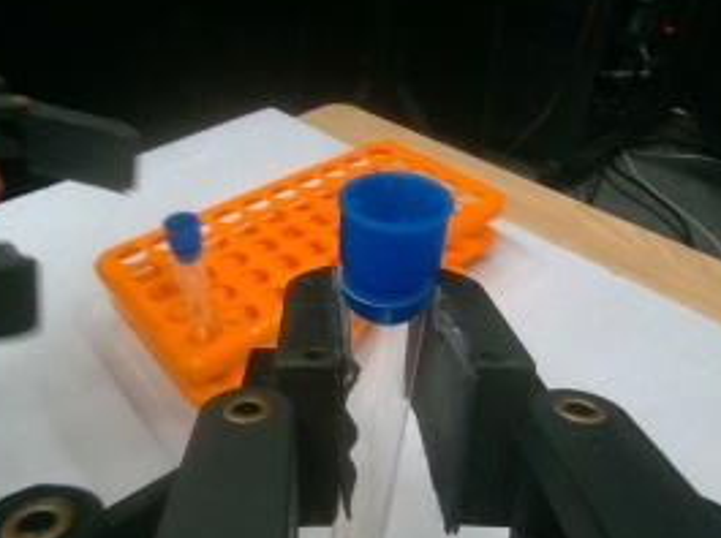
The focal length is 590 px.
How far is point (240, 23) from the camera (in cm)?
129.2
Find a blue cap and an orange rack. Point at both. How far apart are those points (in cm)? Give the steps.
Blue cap: at (395, 205), depth ~ 7.3 cm
Orange rack: at (270, 229), depth ~ 37.2 cm
Difference across the image ~ 4.8 cm
Depth difference = 37.2 - 7.3 = 29.9 cm
Total distance = sqrt(difference across the image**2 + depth difference**2) = sqrt(4.8**2 + 29.9**2) = 30.3 cm
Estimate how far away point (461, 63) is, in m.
1.515
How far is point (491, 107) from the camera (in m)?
1.544
